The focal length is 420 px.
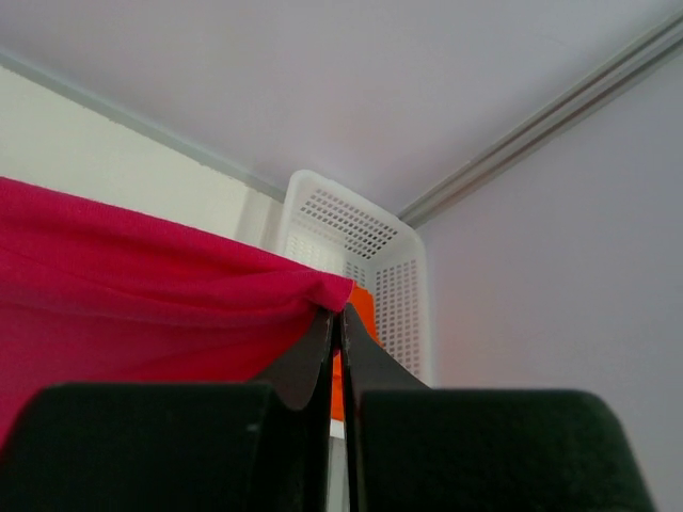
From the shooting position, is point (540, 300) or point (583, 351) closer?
point (583, 351)

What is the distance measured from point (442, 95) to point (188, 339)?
1.634ft

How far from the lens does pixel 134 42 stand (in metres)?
0.512

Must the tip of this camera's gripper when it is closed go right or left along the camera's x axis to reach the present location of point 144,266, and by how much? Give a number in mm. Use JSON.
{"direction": "left", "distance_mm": 68}

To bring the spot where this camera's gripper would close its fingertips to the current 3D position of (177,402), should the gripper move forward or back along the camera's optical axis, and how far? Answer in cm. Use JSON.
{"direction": "back", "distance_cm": 11.7}

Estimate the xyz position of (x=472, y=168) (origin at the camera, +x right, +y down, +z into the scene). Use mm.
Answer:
(198, -134, 639)

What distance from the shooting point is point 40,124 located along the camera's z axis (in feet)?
1.691

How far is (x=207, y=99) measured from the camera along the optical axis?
22.76 inches

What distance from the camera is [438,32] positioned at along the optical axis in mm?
479

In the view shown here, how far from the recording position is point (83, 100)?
22.22 inches

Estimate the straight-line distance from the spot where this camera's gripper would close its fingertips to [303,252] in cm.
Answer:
52.7

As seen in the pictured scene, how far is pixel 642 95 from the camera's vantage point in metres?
0.476

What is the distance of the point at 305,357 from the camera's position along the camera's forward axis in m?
0.092

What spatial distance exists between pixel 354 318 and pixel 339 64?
0.473 metres

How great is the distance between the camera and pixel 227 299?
0.483 ft

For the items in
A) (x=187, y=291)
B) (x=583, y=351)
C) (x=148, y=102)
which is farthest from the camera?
(x=148, y=102)

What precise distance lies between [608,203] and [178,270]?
481mm

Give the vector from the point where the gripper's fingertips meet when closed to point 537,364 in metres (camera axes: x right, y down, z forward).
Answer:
(0.221, 0.104, 0.317)

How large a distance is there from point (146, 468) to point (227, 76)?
0.590 meters

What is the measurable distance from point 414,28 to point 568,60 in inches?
7.51

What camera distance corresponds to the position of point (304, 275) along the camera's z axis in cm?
14.4

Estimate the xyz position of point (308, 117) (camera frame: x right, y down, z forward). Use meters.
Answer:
(-0.048, -0.196, 0.594)

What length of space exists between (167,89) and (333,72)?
0.231 metres

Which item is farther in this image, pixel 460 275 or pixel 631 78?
pixel 460 275

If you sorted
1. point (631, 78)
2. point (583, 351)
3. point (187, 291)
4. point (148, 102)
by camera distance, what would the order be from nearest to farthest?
point (187, 291) → point (583, 351) → point (631, 78) → point (148, 102)

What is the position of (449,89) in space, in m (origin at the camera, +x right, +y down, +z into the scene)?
(0.138, -0.216, 0.539)
